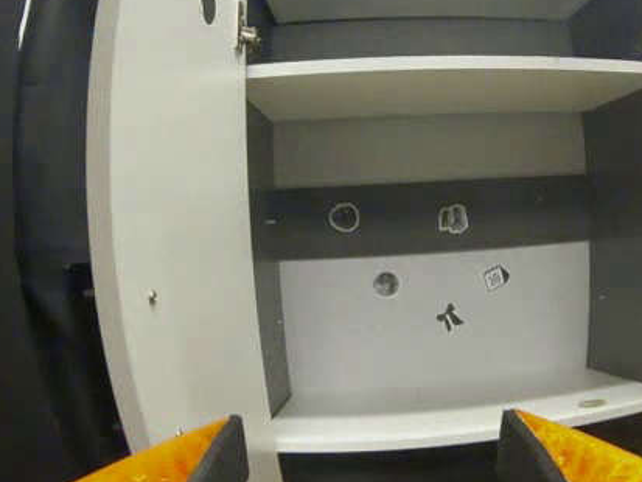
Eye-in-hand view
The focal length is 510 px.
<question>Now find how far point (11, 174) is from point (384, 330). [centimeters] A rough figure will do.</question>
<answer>97 cm.</answer>
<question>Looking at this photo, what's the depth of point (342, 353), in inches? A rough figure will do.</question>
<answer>28 in.</answer>
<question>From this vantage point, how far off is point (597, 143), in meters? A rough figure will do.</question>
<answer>0.62 m.</answer>
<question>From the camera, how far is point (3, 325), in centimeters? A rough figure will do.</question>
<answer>99 cm.</answer>
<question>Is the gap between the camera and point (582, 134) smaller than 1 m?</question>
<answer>Yes.</answer>
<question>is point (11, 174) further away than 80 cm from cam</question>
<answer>Yes.</answer>
